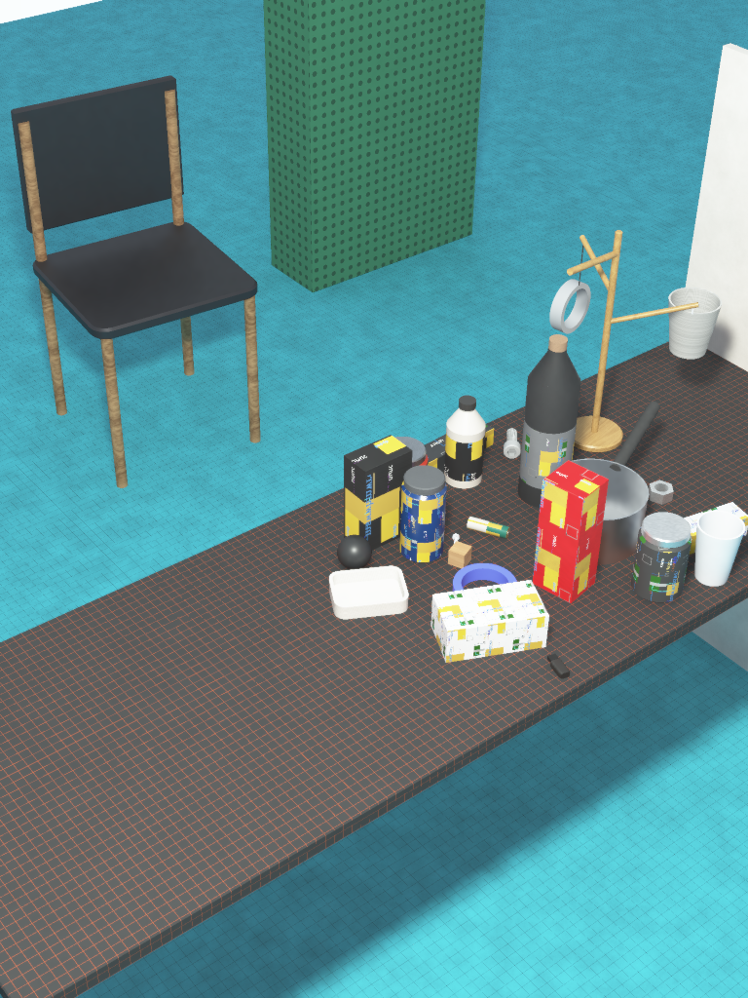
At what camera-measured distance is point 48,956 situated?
73.62 inches

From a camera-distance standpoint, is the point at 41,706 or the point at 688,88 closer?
the point at 41,706

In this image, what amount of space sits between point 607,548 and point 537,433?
22.5cm

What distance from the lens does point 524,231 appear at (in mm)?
4931

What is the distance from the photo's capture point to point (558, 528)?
92.49 inches

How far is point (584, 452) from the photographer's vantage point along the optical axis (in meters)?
2.74

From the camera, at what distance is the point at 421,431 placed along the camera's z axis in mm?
4012

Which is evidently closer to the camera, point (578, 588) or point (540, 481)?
point (578, 588)

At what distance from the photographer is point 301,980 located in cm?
265.6

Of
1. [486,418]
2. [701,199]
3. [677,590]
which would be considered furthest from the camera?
[486,418]

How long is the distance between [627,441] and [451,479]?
1.017ft

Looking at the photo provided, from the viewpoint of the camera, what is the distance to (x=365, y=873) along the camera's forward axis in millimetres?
2845

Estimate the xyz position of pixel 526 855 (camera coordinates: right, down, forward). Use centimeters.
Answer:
(29.0, 67.7, 288.5)

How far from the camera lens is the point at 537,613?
7.520 feet

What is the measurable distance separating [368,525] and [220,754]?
503mm

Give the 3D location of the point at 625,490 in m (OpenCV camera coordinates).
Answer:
(0.426, -0.014, 2.566)

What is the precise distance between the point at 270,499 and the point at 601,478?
5.123ft
